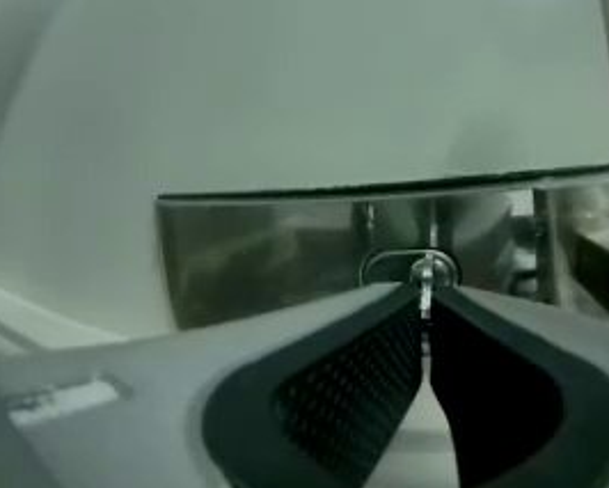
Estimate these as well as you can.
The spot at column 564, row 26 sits 9.6 cm from the camera.
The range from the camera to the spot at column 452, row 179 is 13.3 cm.
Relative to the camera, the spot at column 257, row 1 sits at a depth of 14.9 cm.
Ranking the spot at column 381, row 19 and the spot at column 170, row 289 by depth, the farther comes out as the spot at column 170, row 289.
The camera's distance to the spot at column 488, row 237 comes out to 12.9 cm.
